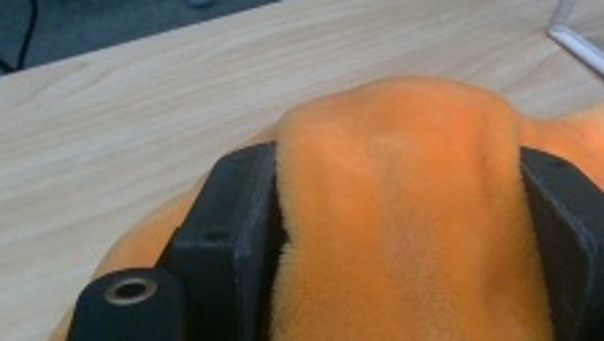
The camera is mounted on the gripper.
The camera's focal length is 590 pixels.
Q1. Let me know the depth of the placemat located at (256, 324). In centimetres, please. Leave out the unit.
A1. Not in this picture.

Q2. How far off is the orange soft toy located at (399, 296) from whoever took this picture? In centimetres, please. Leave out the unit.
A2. 8.7

